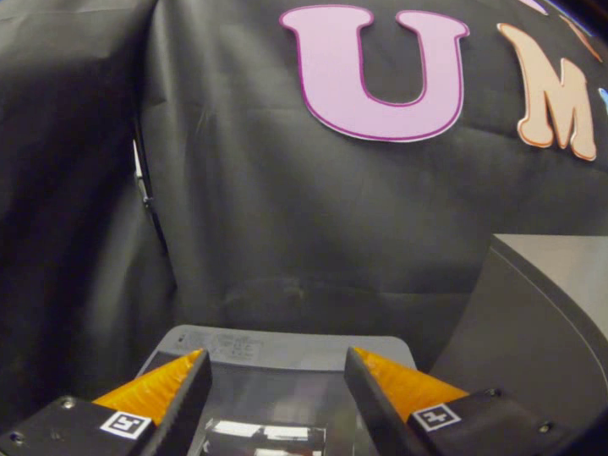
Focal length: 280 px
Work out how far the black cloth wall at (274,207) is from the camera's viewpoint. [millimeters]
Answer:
310
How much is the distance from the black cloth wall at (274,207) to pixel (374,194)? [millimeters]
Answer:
112
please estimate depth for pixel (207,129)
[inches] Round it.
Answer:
11
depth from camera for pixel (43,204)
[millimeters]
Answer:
213
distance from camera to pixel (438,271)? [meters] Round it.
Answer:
0.32
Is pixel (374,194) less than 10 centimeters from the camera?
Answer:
nope
